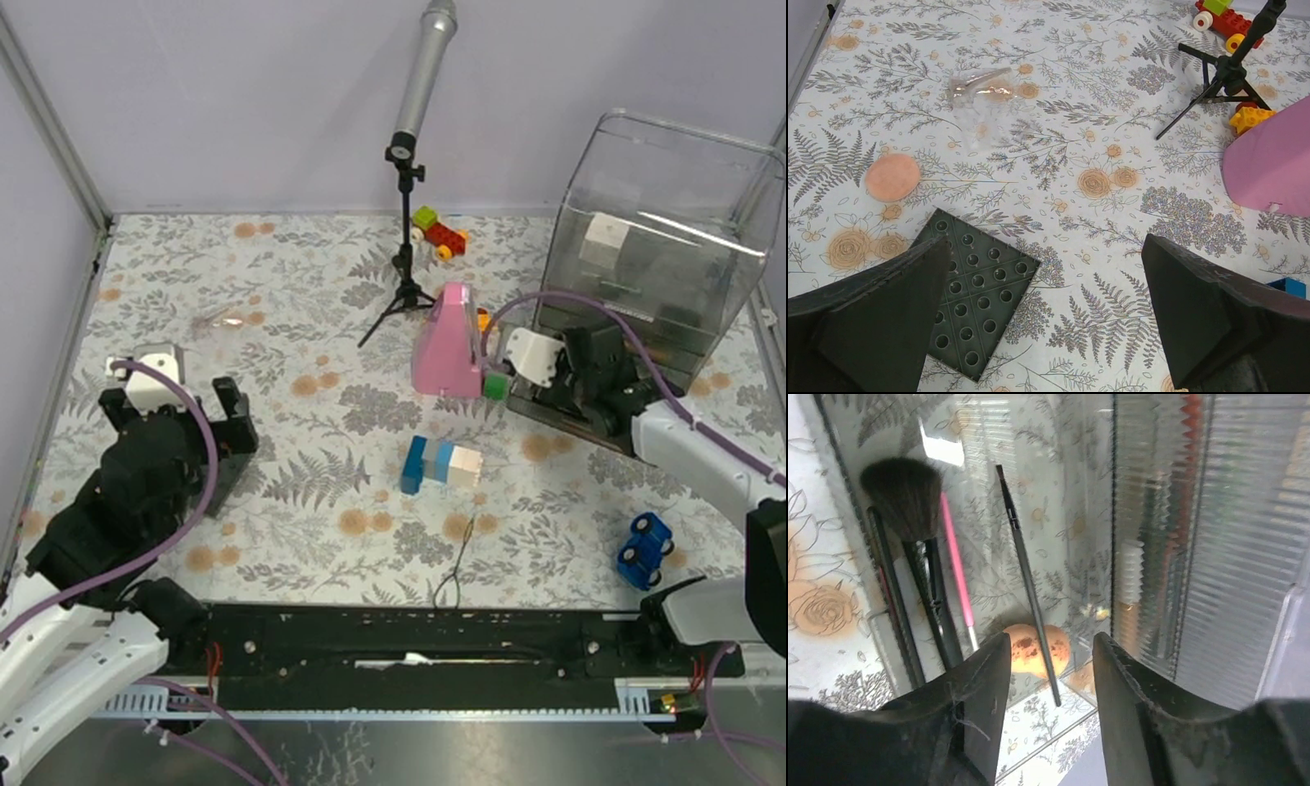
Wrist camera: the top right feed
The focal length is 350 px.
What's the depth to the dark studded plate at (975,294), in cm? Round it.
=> 35 centimeters.
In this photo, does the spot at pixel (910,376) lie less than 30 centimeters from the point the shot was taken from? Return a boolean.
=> True
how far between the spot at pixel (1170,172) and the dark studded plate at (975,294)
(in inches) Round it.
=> 11 inches.
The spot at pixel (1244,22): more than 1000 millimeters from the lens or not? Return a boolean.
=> False
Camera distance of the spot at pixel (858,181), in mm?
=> 397 millimeters.
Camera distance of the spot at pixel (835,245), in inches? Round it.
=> 14 inches.
